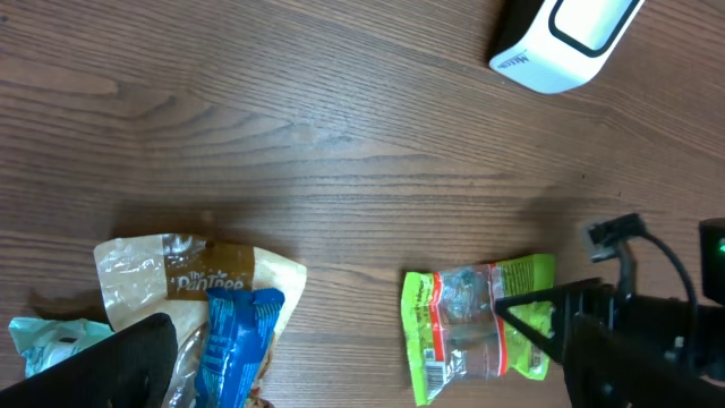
**Question:** Which direction, right or left in the image, do you nudge the blue packet at column 242, row 309 to move it nearer the green packet at column 465, row 346?
**Answer:** right

**Question:** To approach the blue packet at column 242, row 309 from the side away from the green packet at column 465, row 346, do I come in from the left or right, in the camera view?
**Answer:** left

**Question:** Suppose someone insists the green packet at column 465, row 346 is not closer to the camera than the blue packet at column 242, row 309. Are they wrong or right?
**Answer:** right

